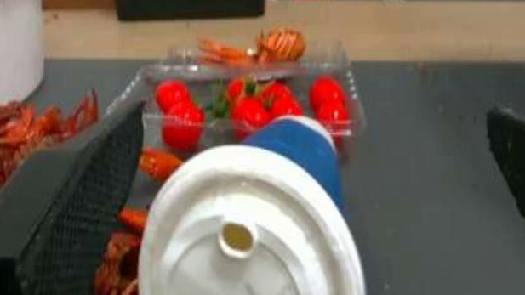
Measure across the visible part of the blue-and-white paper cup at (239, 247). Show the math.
True span ≈ 8.1 cm
Edge pixels: (140, 247), (356, 247)
Span in pixels = 356 − 140 = 216 px
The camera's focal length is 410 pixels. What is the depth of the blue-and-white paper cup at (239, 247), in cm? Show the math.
Distance = focal length × true span / span in pixels = 410 × 8.1 / 216 = 15.4 cm
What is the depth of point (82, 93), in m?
0.429
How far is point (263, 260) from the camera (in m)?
0.145
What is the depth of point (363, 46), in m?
0.527
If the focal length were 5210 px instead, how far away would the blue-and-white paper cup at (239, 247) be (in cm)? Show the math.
Distance = focal length × true span / span in pixels = 5210 × 8.1 / 216 = 195.4 cm
